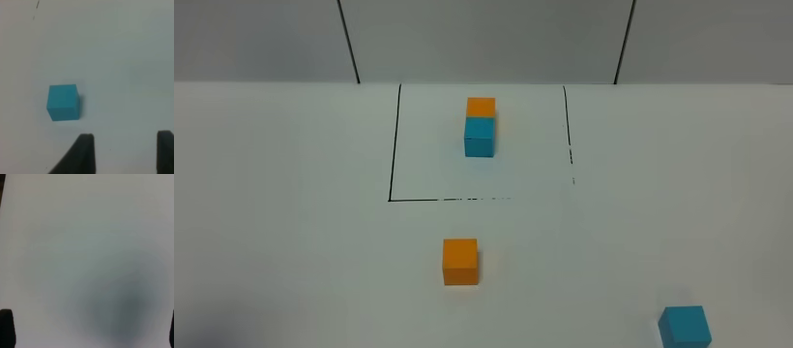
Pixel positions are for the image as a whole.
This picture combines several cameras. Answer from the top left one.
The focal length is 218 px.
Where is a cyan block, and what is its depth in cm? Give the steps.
Position in the image: (63, 102)
Edges: (62, 85), (63, 120)
Apparent span = √((63 - 62)² + (120 - 85)²) = 35 px
Physical span ≈ 3.3 cm
Distance from the camera = focal length × physical span / apparent span = 218 × 3.3 / 35 = 20.6 cm
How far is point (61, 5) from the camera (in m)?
0.313
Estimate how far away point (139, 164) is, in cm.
18.5
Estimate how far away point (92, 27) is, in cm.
28.7
